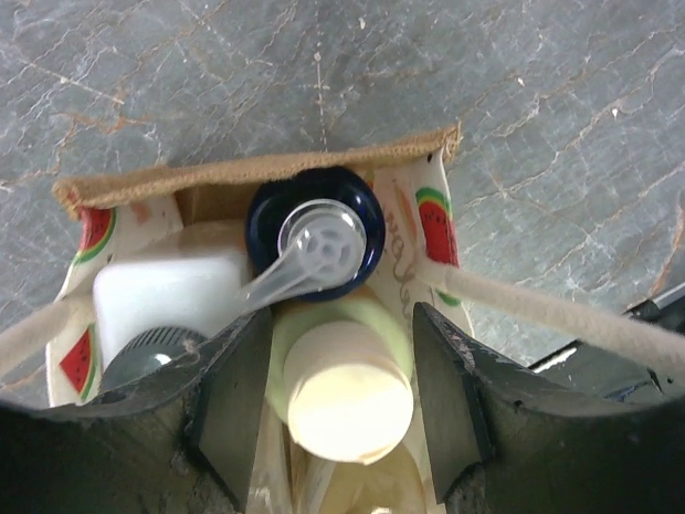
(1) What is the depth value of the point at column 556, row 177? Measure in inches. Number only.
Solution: 12.5
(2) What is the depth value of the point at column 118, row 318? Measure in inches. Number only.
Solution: 5.2
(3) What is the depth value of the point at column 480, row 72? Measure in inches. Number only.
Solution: 11.7
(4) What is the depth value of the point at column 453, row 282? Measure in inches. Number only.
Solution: 6.1
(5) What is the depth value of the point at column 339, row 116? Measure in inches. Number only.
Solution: 11.4
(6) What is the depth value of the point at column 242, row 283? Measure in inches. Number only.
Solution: 5.6
